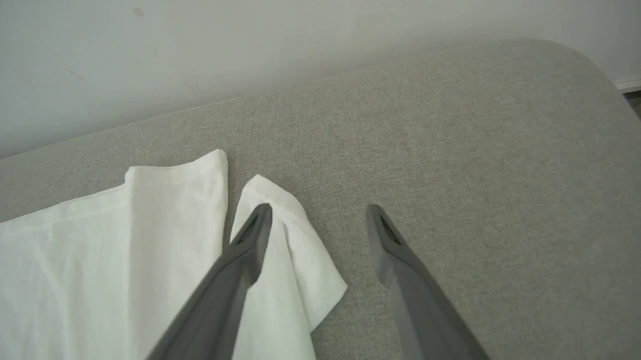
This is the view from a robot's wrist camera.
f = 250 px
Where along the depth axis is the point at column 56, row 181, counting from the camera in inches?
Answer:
about 9.5 in
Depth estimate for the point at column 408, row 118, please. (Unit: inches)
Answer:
about 8.8 in
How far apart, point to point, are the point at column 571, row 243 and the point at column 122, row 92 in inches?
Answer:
about 19.5 in
